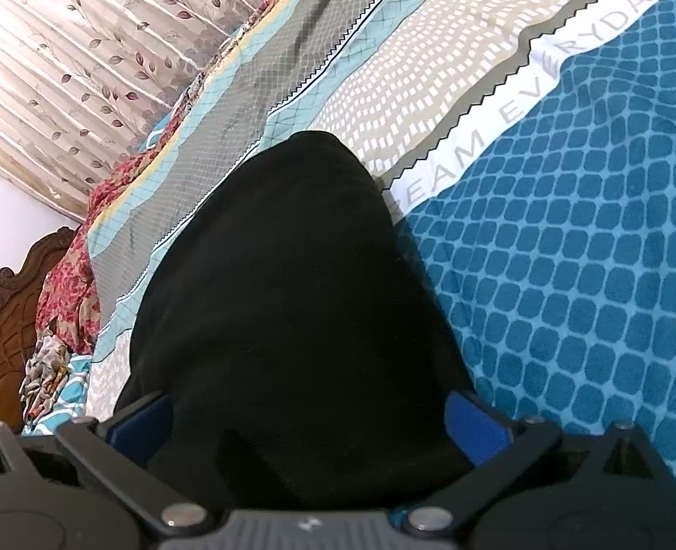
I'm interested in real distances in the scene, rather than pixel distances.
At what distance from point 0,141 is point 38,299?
29.59 inches

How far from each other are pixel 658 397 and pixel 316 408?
0.110 m

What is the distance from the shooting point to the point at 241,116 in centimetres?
66.6

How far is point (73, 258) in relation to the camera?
1094 mm

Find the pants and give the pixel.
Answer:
(283, 306)

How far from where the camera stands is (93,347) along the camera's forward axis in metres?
0.937

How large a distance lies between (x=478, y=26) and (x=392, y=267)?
0.783 feet

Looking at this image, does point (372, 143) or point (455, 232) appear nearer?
point (455, 232)

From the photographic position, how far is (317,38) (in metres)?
0.549

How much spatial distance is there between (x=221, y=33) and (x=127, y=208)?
702mm

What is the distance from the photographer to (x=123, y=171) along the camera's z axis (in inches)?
49.39

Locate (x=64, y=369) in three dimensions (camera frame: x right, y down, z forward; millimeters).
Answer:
(-681, 232, 849)

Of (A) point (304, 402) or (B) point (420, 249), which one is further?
(B) point (420, 249)

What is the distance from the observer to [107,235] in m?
1.008

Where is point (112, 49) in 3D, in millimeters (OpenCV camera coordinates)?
(-777, -808, 1139)

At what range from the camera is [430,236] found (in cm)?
20.3

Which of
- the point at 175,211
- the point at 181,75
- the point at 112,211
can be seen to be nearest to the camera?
the point at 175,211

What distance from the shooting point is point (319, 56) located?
54.2 cm
